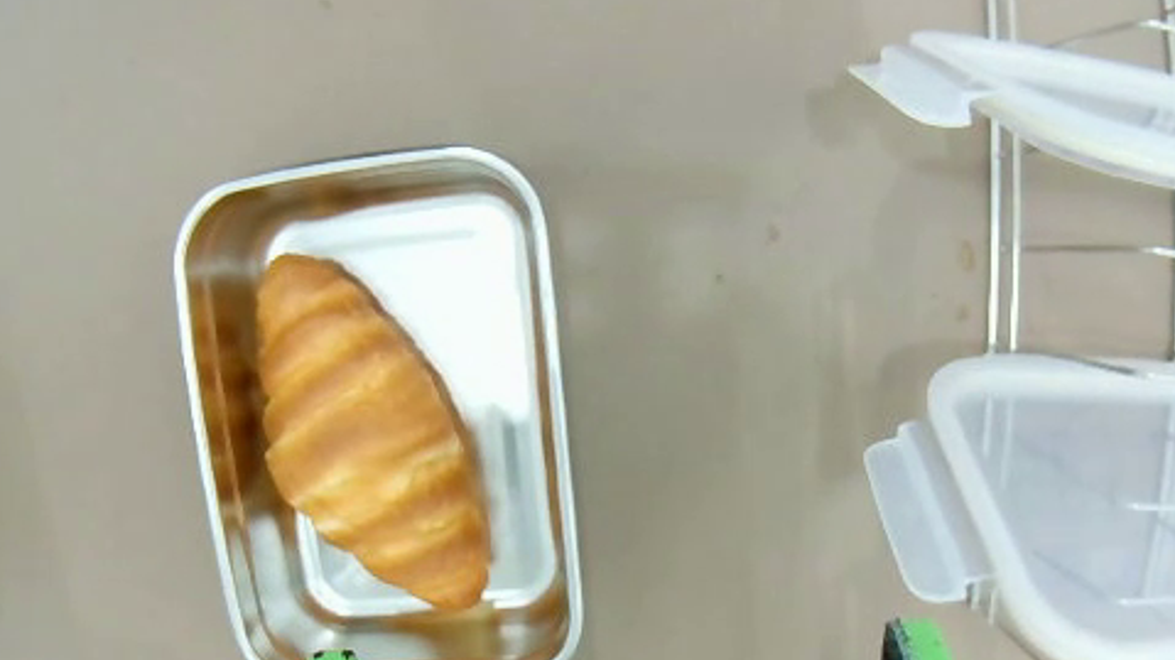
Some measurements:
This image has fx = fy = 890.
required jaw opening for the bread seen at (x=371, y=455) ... 69 mm
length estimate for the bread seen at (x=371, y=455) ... 143 mm
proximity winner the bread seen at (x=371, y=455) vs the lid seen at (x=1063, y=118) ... the lid
